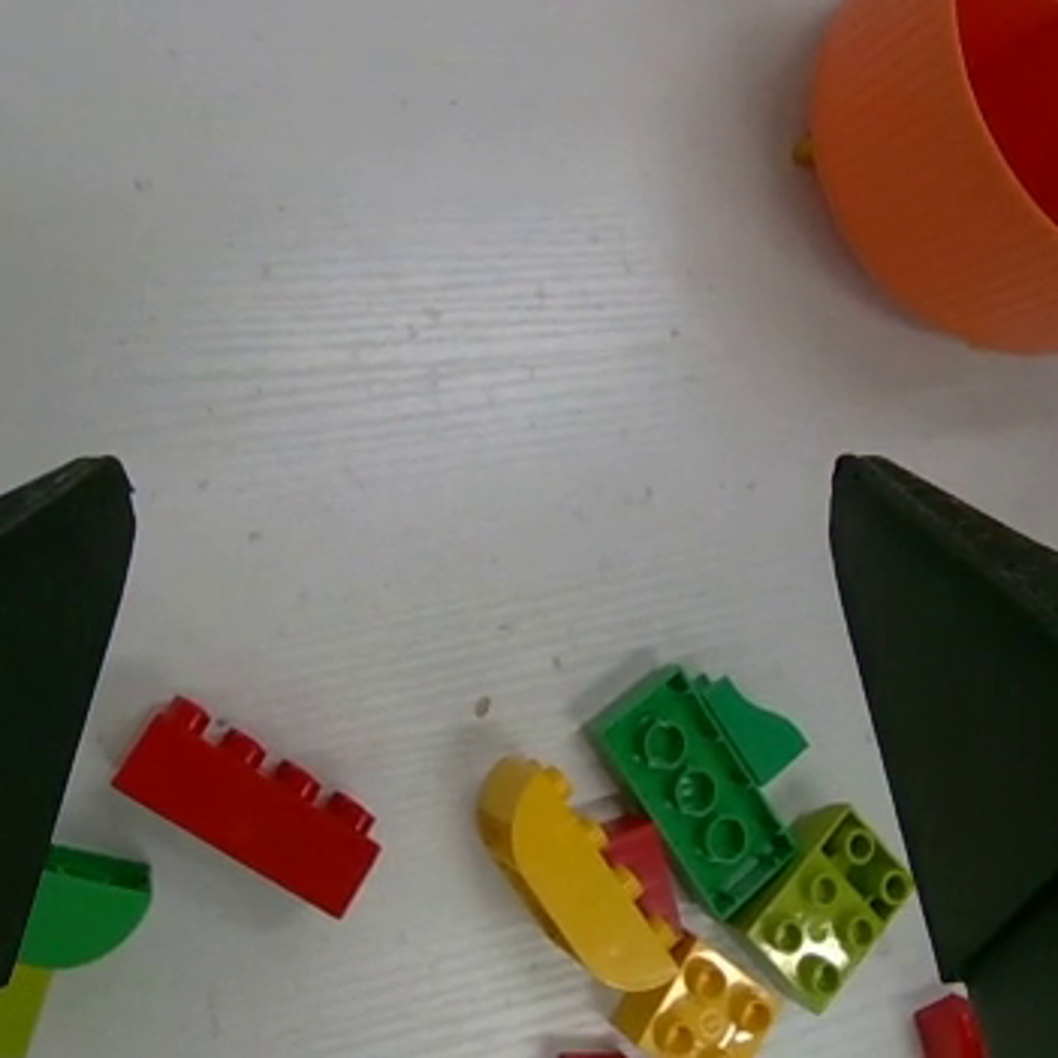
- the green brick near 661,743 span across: 3.0 cm
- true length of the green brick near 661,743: 6.8 cm
